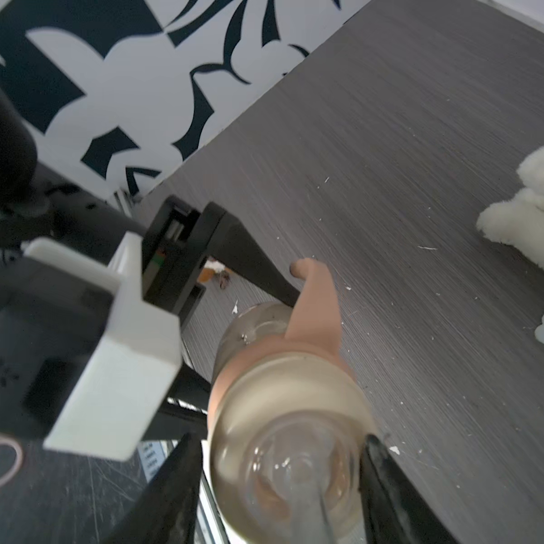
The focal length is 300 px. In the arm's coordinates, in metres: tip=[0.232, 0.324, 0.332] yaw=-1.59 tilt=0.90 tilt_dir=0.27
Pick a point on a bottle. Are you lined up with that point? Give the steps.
Bottle: at (291, 422)
Where the gripper would land if lowered straight down: (290, 448)
Error right in the image ≈ 0.003 m
Error up in the image ≈ 0.007 m
Image right, in the arm's axes = (cos(yaw), sin(yaw)) = (cos(-1.59), sin(-1.59)) = (-0.019, -1.000)
Image up, in the arm's axes = (-sin(yaw), cos(yaw)) = (1.000, -0.019)
Move = error right · image right + error up · image up = 0.003 · (-0.019, -1.000) + 0.007 · (1.000, -0.019) = (0.007, -0.003) m
New position = tip + move = (0.232, 0.324) + (0.007, -0.003) = (0.239, 0.321) m
Distance to move = √(0.007² + (-0.003)²) = 0.008 m
Lined up (within 0.02 m)? 0.008 < 0.02, so yes
